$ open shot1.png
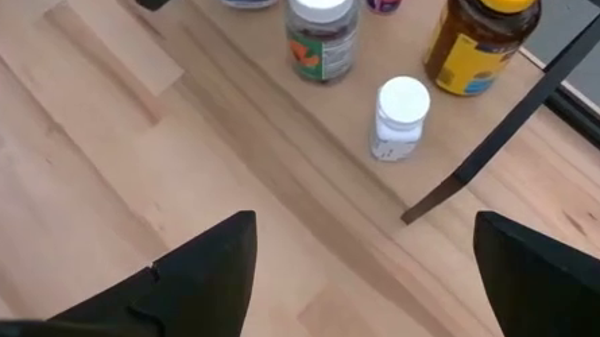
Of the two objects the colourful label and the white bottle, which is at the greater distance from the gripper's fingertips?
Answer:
The colourful label.
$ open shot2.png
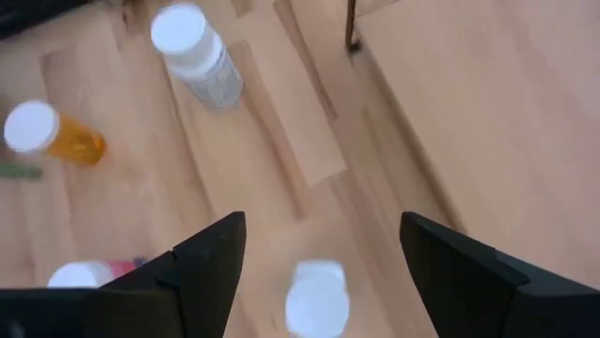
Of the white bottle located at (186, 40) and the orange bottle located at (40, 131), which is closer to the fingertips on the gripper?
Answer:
The white bottle.
